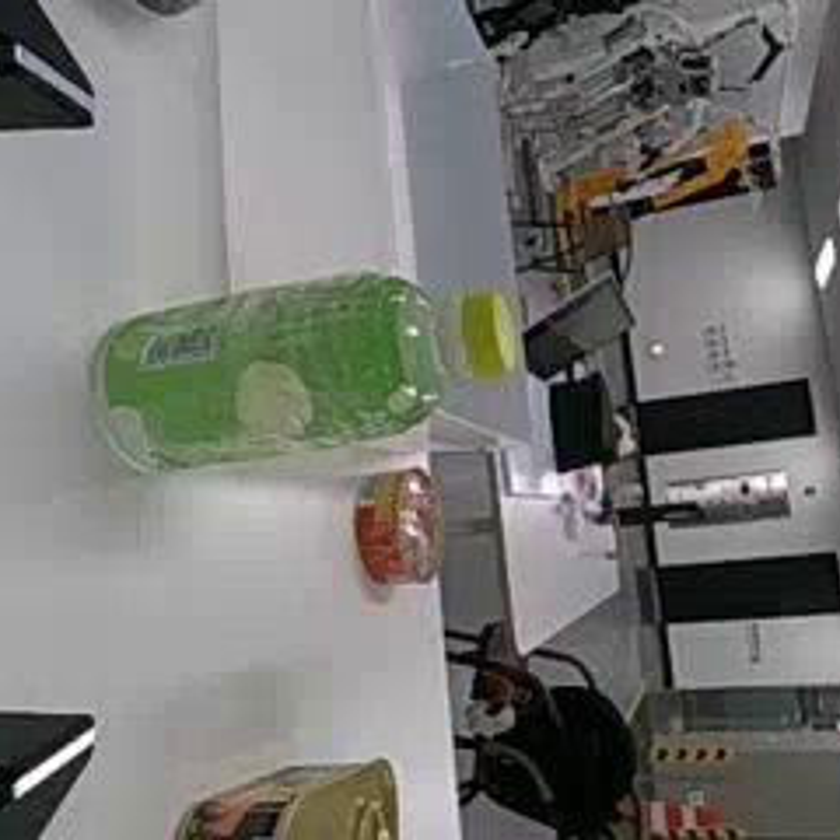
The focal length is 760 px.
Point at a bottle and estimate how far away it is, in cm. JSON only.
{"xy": [274, 372], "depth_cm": 25.8}
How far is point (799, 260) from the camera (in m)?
8.278
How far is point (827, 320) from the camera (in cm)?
822.6
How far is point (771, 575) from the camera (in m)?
8.623
